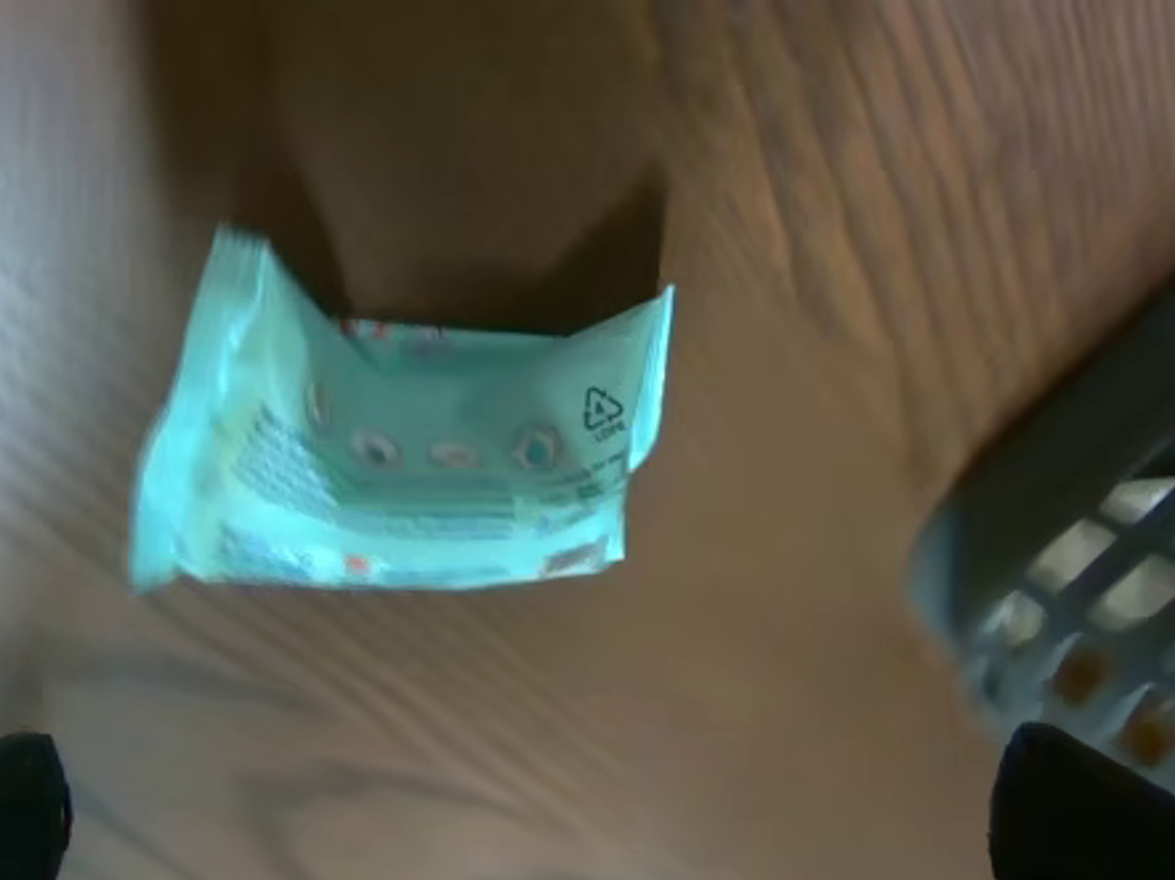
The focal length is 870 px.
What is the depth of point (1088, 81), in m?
0.24
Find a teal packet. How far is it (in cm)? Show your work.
Pixel: (381, 455)
Edge pixels: (168, 406), (635, 467)
Size in pixels = sqrt((635 - 168)^2 + (467 - 406)^2) = 471 px
Real size: about 10.0 cm
Depth = focal length * real size / size in pixels = 870 * 10.0 / 471 = 18.5 cm
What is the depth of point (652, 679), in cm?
30.1
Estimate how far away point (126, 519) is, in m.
0.21
